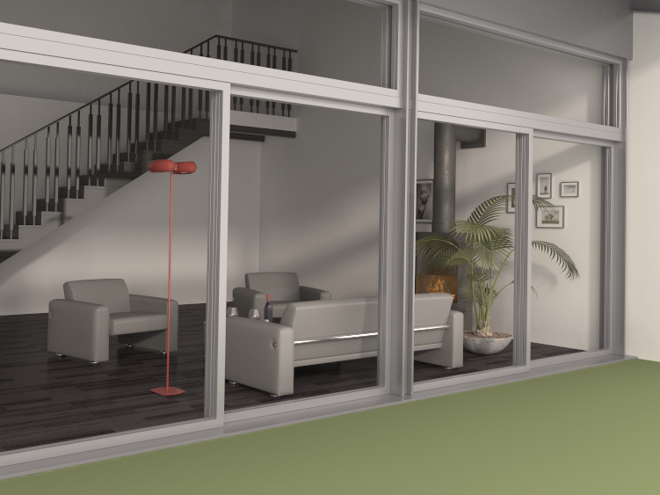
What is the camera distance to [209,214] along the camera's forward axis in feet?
16.6

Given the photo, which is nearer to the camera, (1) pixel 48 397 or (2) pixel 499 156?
(1) pixel 48 397

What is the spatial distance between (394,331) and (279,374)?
932 millimetres

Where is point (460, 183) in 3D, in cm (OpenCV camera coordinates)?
(164, -81, 979)

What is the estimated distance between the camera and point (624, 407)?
19.1ft

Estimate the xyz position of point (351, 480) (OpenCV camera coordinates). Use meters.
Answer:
(0.11, 1.20, 4.10)

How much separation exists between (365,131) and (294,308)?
18.6ft

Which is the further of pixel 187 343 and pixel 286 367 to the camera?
pixel 187 343

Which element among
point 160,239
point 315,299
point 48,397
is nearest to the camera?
point 48,397

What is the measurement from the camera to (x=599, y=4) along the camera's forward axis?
7539mm

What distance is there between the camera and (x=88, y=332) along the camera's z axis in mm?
7191

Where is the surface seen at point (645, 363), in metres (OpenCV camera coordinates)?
(3.10, 1.14, 7.69)

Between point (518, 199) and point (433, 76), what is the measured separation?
3.55 metres

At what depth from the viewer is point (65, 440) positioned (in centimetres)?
476

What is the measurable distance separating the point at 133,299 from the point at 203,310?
3507mm

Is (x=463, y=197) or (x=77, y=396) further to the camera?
(x=463, y=197)

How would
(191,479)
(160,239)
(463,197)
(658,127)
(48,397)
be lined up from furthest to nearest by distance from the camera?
(160,239) > (463,197) > (658,127) > (48,397) > (191,479)

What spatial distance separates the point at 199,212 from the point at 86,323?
5457 mm

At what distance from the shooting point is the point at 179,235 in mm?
12312

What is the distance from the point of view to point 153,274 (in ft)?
39.6

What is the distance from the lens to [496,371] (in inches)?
266

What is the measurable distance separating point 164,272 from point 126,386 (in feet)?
19.7

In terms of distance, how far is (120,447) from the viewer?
15.0ft
